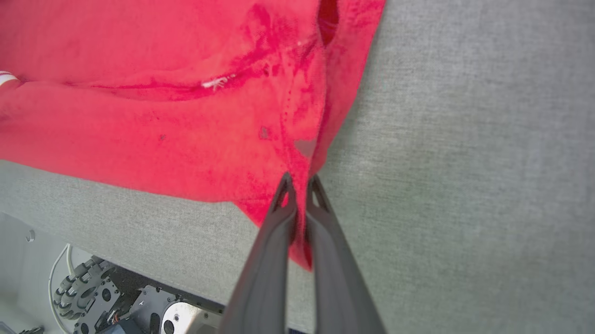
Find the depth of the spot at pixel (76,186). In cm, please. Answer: Roughly 18.6 cm from the viewpoint.
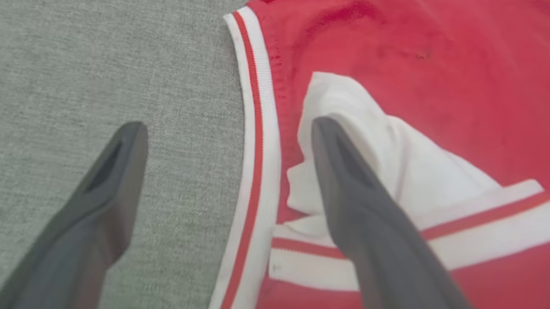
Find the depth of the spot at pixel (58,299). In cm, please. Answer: Roughly 6.5 cm from the viewpoint.
